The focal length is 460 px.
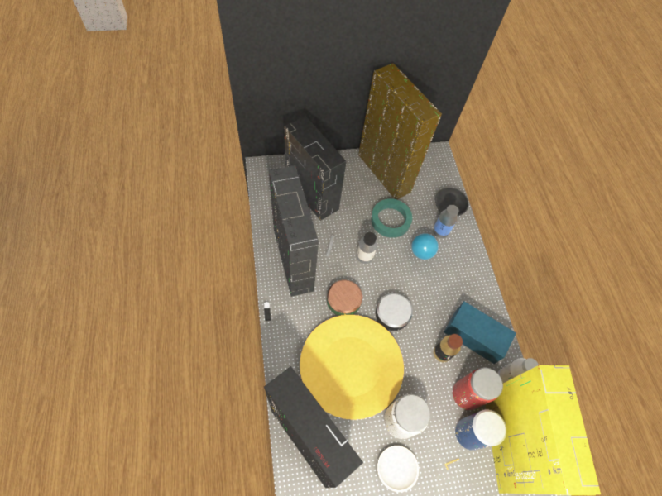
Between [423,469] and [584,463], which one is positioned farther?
[423,469]

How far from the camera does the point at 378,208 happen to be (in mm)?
1224

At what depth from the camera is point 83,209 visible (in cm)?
222.4

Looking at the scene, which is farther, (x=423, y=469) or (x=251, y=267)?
(x=251, y=267)

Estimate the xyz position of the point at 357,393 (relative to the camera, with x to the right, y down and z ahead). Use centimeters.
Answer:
(5.8, 32.2, 101.7)

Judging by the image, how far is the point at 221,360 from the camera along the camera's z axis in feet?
6.34

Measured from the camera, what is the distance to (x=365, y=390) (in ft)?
3.35

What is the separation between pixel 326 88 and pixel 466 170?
1546mm

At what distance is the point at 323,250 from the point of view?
1.18 m

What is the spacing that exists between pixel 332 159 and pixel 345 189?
0.23 metres

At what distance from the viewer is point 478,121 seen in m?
2.67

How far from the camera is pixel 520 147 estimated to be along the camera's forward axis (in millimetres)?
2597

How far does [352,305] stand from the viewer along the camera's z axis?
1079 millimetres

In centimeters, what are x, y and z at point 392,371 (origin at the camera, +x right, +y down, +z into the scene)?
(13.9, 27.9, 103.6)

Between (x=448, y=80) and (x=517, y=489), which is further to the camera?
(x=448, y=80)

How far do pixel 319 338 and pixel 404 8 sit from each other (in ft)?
2.45

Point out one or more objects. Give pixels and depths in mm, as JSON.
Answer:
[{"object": "box", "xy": [396, 131], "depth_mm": 1101}, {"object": "bottle", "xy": [448, 348], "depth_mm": 998}]

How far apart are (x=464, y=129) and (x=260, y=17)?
6.332ft
